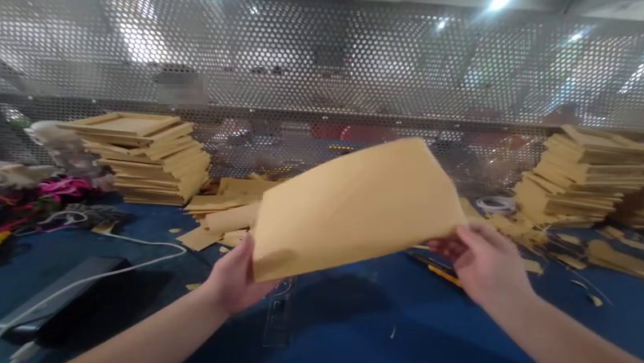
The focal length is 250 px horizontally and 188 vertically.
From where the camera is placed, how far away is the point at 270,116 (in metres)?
0.59

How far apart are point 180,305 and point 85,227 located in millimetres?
395

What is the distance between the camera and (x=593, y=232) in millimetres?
548

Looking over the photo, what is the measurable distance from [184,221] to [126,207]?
151 millimetres

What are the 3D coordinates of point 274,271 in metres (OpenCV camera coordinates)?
(-0.055, 0.138, 0.278)

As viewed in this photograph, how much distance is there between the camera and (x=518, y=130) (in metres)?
0.56

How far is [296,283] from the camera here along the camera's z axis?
0.37m

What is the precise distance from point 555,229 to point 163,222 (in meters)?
0.88

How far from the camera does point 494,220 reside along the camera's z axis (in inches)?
22.85

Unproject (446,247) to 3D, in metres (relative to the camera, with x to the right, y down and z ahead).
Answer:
(0.160, 0.112, 0.301)

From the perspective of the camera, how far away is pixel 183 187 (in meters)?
0.56

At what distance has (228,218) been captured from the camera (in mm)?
500

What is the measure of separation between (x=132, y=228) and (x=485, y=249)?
0.61 metres

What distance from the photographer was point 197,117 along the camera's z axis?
59.2cm

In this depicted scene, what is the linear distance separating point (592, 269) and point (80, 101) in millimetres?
1143

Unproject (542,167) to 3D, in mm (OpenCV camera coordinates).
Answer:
(547, -44, 593)

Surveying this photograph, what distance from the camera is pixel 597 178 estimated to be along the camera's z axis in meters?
0.47
